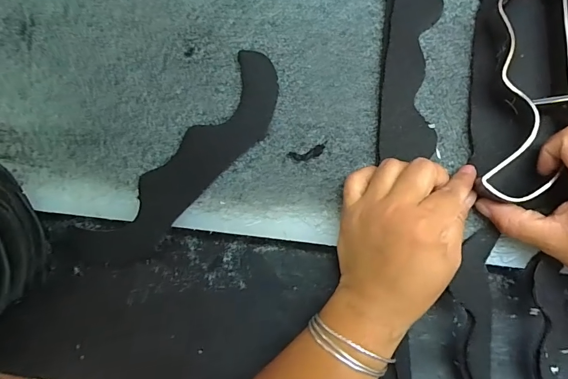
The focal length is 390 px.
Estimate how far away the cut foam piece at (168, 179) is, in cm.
33.8
